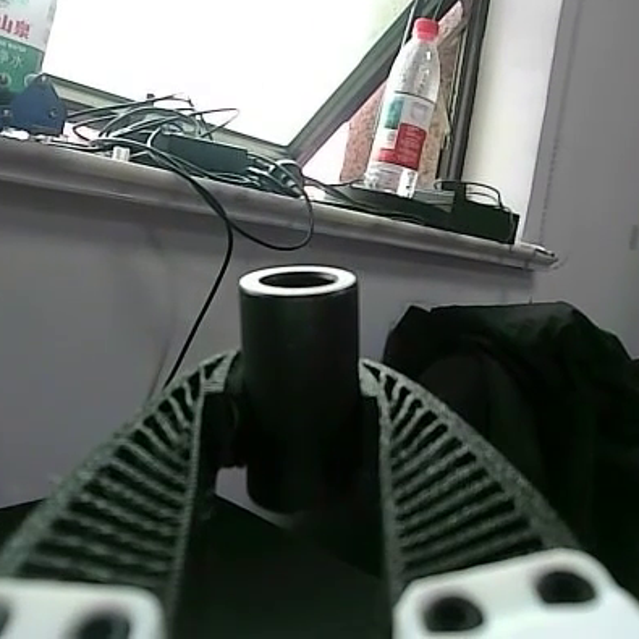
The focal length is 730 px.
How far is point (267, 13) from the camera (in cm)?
95.6
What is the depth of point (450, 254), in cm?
104.5
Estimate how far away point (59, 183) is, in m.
0.559
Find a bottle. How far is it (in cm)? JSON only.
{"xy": [413, 84], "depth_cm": 96.0}
